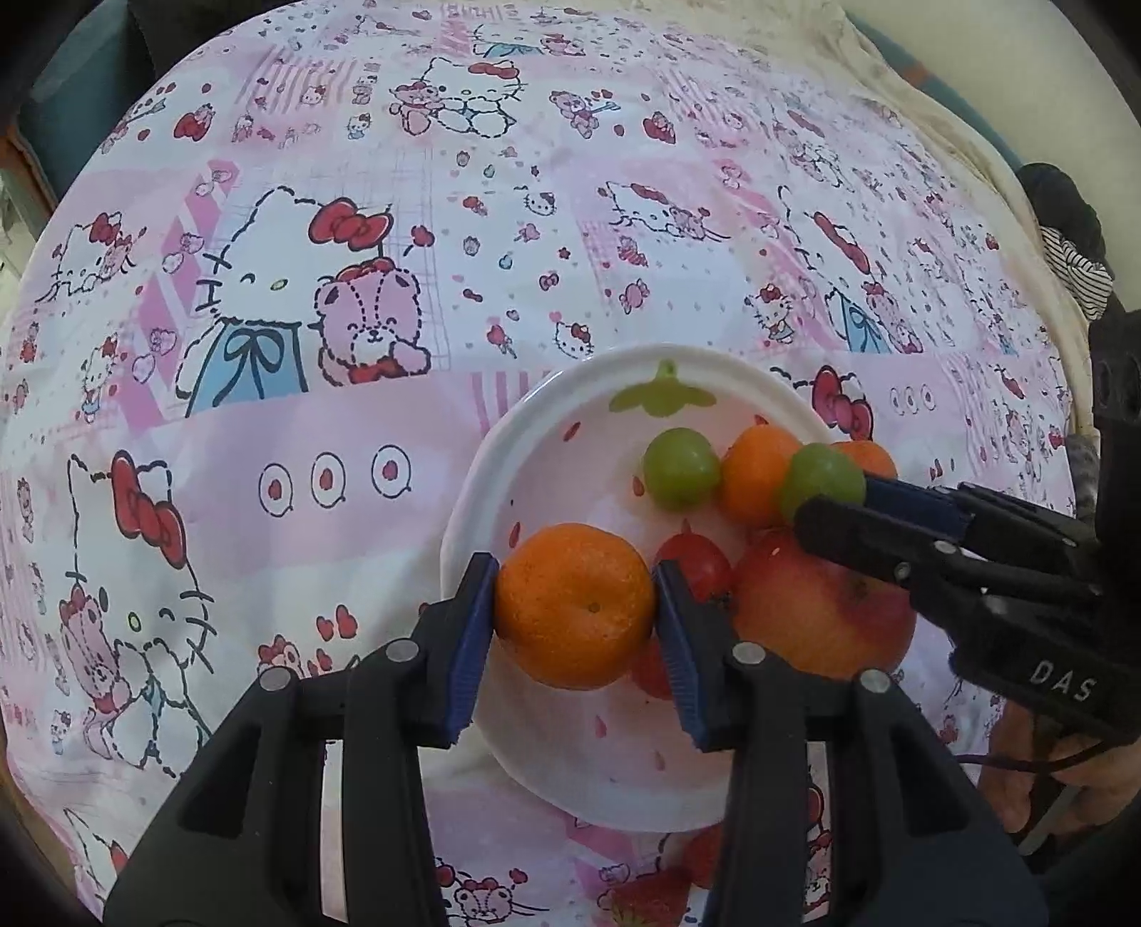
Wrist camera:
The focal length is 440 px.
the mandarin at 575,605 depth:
9.6 centimetres
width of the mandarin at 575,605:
3.9 centimetres
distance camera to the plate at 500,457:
14.6 centimetres
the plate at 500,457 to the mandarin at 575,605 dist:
6.5 centimetres
